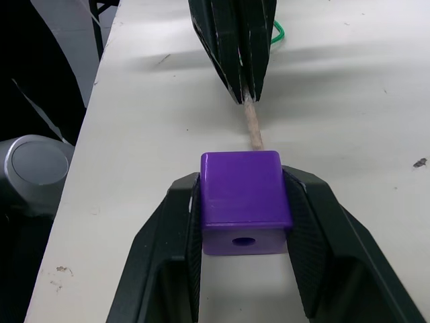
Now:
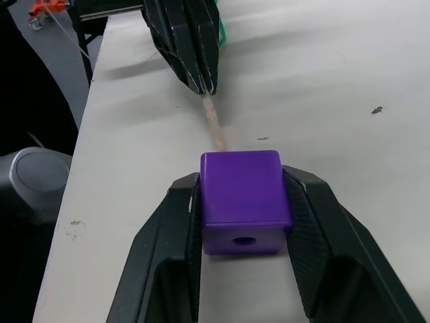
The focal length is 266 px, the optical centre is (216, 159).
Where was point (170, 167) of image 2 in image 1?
hidden
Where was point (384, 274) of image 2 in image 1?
on the gripper
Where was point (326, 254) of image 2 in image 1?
on the gripper
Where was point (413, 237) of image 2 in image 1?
out of view
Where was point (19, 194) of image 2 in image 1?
[14, 187]
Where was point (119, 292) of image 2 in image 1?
on the gripper
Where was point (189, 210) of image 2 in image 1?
on the gripper
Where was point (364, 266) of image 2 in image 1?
on the gripper
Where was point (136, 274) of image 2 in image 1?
on the gripper
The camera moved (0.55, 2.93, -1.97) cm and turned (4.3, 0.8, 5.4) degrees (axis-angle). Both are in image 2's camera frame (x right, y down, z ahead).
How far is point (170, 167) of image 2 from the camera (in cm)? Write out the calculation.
In image 1: hidden, so can't triangulate
Depth by eye: about 12.4 cm
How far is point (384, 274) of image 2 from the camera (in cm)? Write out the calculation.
In image 1: it moves with the camera, so can't triangulate
Depth by eye: about 5.7 cm
